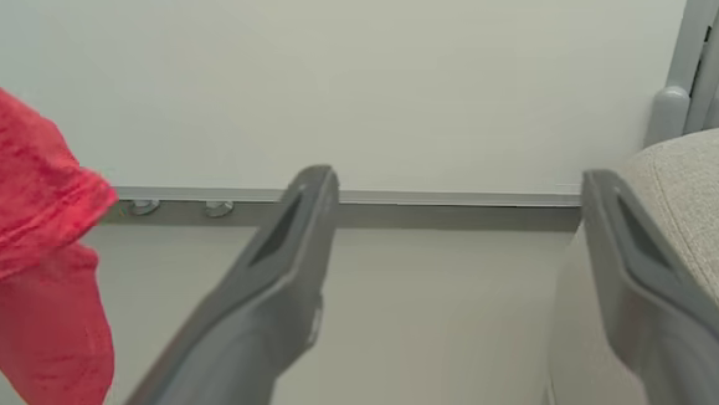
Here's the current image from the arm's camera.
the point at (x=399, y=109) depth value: 69 centimetres.
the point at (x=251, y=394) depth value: 8 centimetres.
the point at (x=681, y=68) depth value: 62 centimetres.
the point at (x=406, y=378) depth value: 65 centimetres.
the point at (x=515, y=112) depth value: 68 centimetres.
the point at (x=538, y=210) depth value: 84 centimetres.
